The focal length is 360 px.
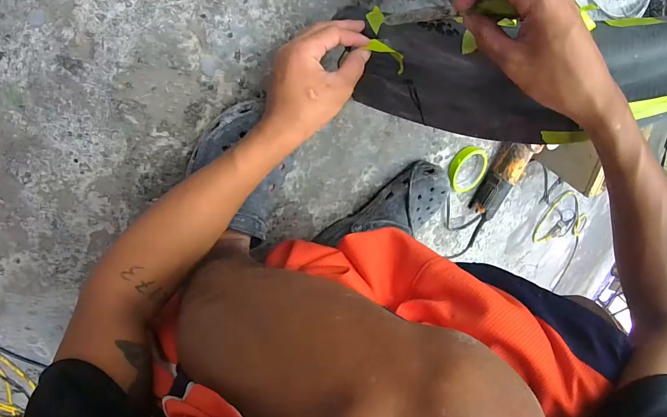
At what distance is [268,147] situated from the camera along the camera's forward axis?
0.315 meters

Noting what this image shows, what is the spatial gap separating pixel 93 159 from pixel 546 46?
0.444 meters

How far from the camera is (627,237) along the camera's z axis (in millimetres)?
234

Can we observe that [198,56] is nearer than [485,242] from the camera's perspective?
Yes

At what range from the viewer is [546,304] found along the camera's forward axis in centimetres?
28.5

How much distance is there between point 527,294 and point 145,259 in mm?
347

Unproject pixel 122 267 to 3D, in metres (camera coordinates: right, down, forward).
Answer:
(-0.172, 0.051, 0.259)

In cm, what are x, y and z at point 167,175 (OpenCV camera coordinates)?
(-19.9, -3.8, 40.3)

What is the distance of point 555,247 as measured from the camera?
1249mm

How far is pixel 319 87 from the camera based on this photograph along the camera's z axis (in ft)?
1.034

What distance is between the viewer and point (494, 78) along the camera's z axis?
27.7 centimetres

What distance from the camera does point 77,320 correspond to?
0.231 m

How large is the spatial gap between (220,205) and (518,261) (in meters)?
1.080

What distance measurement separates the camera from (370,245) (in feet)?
1.251

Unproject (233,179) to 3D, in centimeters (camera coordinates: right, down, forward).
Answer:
(-8.8, -2.6, 31.3)

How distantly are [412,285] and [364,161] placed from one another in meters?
0.244

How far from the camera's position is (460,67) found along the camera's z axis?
30.1 cm

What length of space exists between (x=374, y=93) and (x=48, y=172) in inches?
15.67

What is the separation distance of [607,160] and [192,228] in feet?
1.116
